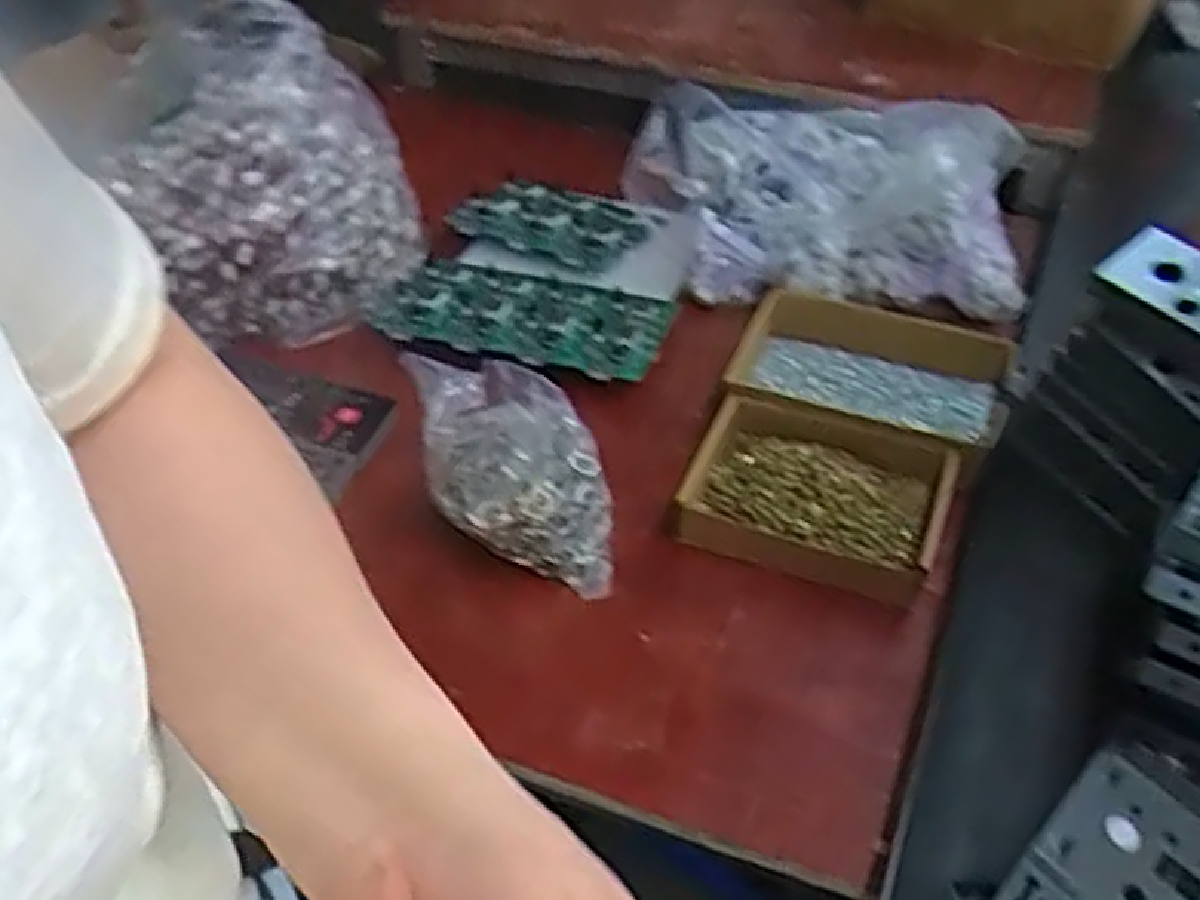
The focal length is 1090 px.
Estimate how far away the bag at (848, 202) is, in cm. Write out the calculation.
Endpoints: (620, 190), (1000, 213)
True size ≈ 34.3 cm
Size in the image = √((1000 - 620)² + (213 - 190)²) = 381 px
Depth = focal length × true size / size in the image = 1090 × 34.3 / 381 = 98.1 cm
